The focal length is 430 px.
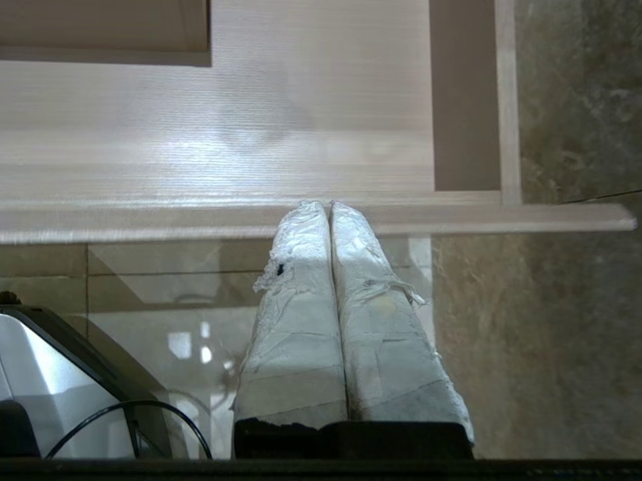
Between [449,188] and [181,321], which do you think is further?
[181,321]

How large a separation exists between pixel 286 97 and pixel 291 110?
1.5cm

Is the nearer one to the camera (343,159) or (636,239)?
(636,239)

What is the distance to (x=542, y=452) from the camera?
0.52m

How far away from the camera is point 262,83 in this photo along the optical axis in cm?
45.6

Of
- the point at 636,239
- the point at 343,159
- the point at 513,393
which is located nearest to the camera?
the point at 636,239

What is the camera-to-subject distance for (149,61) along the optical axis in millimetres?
430

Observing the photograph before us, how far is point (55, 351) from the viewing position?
41.5 cm

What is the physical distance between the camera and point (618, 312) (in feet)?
1.35

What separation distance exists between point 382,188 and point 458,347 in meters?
0.35

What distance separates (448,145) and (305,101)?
15.8 centimetres

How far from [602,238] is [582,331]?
9.7 cm

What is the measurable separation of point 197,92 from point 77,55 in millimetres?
122

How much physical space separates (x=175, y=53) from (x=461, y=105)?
294 millimetres

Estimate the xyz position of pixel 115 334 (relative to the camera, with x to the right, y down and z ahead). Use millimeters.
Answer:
(-320, 146, 646)

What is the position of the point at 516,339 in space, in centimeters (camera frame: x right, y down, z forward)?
(24.3, 12.3, 55.7)

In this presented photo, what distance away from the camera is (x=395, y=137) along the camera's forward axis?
48.3cm

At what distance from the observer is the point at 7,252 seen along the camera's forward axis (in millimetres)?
628

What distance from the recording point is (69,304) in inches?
24.95

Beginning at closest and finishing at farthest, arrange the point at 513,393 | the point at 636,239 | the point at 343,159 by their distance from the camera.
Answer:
1. the point at 636,239
2. the point at 343,159
3. the point at 513,393

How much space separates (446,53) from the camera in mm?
460

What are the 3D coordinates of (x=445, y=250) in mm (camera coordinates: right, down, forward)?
(202, 17, 729)

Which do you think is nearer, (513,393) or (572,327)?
(572,327)
